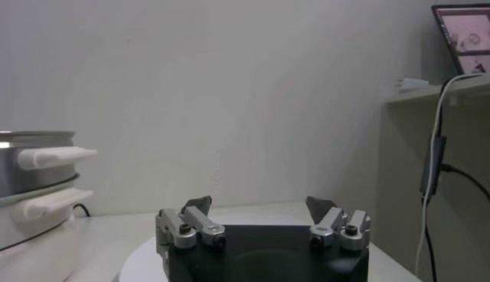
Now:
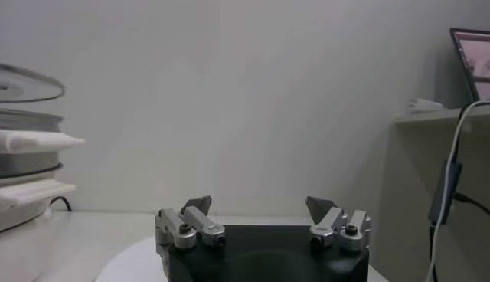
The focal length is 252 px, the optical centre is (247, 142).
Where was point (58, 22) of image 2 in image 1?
[56, 41]
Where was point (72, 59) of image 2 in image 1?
[73, 75]
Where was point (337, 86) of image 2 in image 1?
[326, 73]
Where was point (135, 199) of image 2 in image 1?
[146, 199]
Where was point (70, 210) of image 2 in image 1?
[88, 215]
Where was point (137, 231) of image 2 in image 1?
[151, 227]
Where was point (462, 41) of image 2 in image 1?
[443, 17]
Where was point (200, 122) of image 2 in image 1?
[199, 121]
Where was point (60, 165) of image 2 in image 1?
[77, 174]
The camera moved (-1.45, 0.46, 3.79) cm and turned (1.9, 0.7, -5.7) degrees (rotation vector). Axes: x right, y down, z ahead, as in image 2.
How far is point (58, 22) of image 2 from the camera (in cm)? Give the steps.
Match in image 1: (56, 41)
Lens distortion: small
With the camera's turn undone = (56, 41) rotated by (-1.9, -0.7, 5.7) degrees = (64, 31)
Parallax in y = 31 − 22 = 9 px, too small to triangulate
Estimated depth ≈ 59.8 cm
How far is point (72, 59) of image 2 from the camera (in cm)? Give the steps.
Match in image 1: (73, 75)
Lens distortion: small
With the camera's turn undone = (73, 75) rotated by (-1.9, -0.7, 5.7) degrees = (77, 66)
Parallax in y = 66 − 59 = 7 px, too small to triangulate
Estimated depth ≈ 60.7 cm
